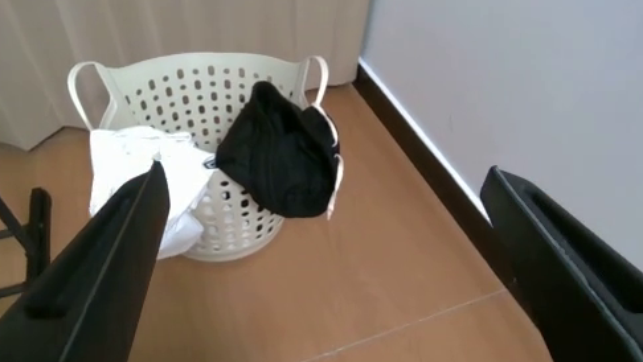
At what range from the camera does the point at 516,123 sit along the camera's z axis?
0.862 meters

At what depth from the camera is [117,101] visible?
0.837 meters

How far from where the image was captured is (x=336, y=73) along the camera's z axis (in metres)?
1.364

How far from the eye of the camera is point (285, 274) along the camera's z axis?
942 millimetres

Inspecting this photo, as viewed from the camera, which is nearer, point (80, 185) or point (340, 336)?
point (340, 336)

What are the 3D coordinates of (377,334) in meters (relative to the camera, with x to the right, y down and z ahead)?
(0.113, 0.311, 0.861)

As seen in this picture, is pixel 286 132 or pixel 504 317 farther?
pixel 504 317

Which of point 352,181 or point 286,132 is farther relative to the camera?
point 352,181

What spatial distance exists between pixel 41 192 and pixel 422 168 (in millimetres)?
967

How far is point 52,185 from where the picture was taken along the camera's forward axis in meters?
1.060

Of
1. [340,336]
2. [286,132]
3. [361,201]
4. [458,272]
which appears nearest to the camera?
[286,132]

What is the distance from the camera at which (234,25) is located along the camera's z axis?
3.747ft

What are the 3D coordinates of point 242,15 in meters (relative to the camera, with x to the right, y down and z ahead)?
(-0.205, -0.429, 1.131)

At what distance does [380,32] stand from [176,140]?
759 mm

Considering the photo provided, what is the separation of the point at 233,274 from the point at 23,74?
2.352ft

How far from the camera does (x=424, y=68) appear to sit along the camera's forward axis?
3.576ft

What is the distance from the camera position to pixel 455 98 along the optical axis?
1009 millimetres

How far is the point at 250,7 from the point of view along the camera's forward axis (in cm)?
112.5

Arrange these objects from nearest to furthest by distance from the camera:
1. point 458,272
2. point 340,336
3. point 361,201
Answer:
point 340,336
point 458,272
point 361,201

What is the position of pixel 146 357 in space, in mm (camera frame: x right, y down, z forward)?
(-335, 339, 789)

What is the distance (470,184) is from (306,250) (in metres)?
0.412

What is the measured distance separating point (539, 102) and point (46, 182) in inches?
44.56

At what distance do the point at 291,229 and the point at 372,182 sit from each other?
0.265 metres
